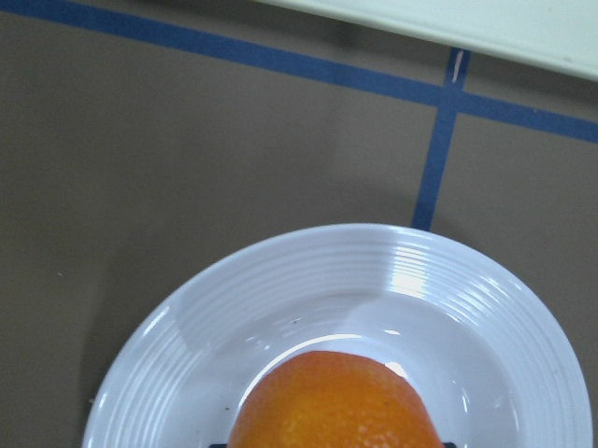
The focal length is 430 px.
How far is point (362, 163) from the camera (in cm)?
20.4
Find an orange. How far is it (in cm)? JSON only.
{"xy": [324, 399], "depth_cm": 13.8}
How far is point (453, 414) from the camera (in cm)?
20.8
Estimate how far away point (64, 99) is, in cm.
18.8
